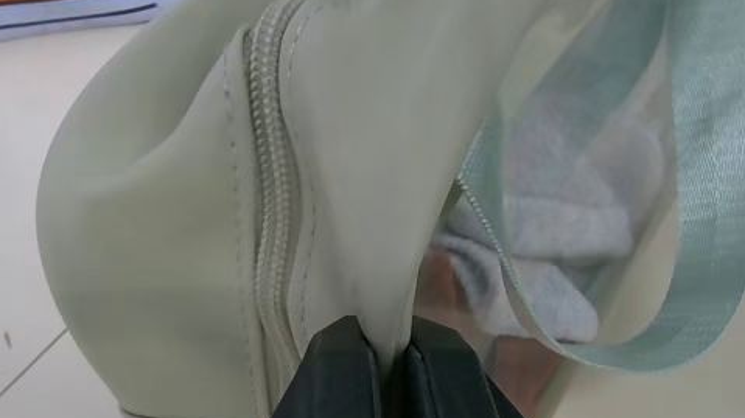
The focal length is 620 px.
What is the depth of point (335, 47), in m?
0.096
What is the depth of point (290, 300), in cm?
10.9
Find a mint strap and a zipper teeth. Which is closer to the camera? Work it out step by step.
Mint strap: pixel (722, 213), depth ≈ 18.8 cm
Zipper teeth: pixel (272, 149), depth ≈ 9.8 cm
Compare the depths: 9.8 < 18.8
Answer: zipper teeth
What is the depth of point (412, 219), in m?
0.087
